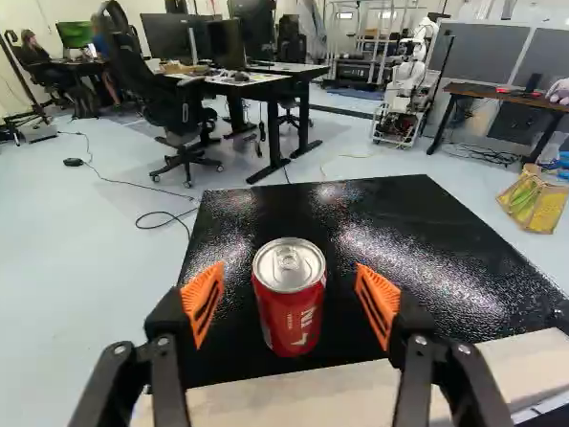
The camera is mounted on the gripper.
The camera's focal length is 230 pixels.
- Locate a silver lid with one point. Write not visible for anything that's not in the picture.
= (289, 264)
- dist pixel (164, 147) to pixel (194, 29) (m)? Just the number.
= 1.22
